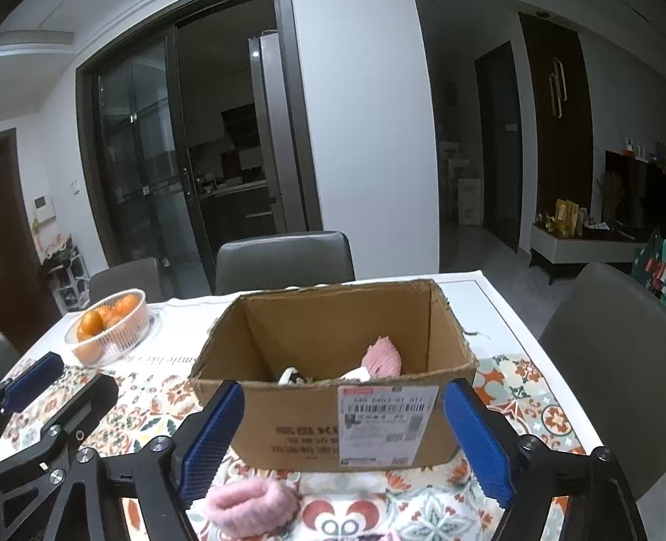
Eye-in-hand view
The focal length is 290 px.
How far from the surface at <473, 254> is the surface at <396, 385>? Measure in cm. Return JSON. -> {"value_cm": 265.5}
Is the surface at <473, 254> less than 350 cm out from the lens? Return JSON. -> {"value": true}
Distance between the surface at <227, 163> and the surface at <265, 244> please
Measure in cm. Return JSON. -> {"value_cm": 334.2}
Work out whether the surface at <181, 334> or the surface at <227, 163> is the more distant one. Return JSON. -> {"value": "surface at <227, 163>"}
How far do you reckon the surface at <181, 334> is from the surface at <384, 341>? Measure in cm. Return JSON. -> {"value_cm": 45.1}
